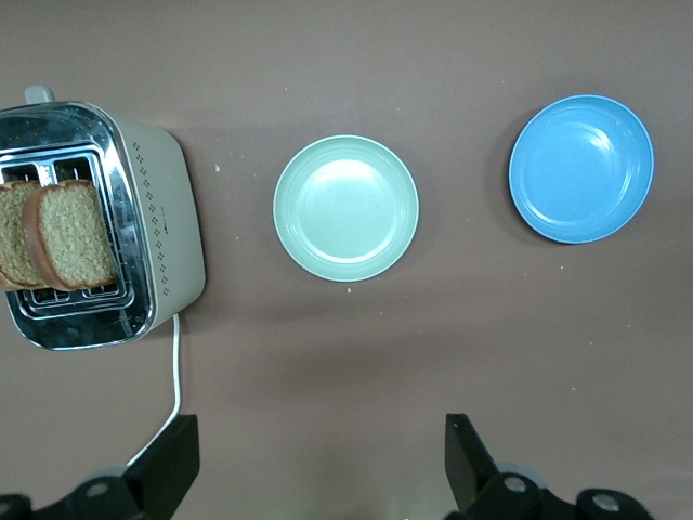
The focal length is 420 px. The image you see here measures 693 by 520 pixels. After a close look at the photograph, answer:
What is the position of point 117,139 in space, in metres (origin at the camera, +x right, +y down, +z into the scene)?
(-0.230, -0.124, 0.411)

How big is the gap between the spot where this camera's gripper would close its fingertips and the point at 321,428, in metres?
0.53

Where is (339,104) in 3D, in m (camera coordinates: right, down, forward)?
(-0.014, -0.219, 0.574)

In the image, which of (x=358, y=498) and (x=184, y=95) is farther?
(x=358, y=498)

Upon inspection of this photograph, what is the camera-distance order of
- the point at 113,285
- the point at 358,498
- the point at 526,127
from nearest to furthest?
the point at 113,285 < the point at 526,127 < the point at 358,498

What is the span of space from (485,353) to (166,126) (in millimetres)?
567

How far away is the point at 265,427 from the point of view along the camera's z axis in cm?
65.3

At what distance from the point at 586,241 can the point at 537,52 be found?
266 millimetres

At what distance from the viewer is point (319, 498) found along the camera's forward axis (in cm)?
67.3

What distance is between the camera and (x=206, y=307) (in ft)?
2.04

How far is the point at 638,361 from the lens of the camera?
2.086 feet

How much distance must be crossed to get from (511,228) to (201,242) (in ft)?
1.47

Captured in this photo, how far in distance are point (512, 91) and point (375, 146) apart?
0.20 m

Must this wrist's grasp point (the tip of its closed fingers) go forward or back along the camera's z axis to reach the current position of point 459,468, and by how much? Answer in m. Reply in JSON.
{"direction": "back", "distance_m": 0.034}

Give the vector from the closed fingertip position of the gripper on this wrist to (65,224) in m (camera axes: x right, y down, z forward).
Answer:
(-0.259, -0.100, 0.230)

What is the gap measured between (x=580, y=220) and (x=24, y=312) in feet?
2.27

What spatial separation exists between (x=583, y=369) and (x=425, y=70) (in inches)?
19.70

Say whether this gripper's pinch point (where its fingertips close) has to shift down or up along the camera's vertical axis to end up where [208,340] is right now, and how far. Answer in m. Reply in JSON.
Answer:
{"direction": "down", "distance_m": 0.052}

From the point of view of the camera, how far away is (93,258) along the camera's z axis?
414 millimetres

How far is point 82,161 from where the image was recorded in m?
0.41

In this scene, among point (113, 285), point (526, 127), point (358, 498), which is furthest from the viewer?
point (358, 498)

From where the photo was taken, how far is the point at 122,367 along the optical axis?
2.082 feet

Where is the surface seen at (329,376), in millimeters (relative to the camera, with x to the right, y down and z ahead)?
(-31, 170, 639)

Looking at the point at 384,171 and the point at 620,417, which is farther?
the point at 620,417

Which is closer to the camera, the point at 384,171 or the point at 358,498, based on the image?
the point at 384,171

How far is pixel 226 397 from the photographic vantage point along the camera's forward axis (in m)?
0.64

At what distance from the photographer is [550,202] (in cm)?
58.6
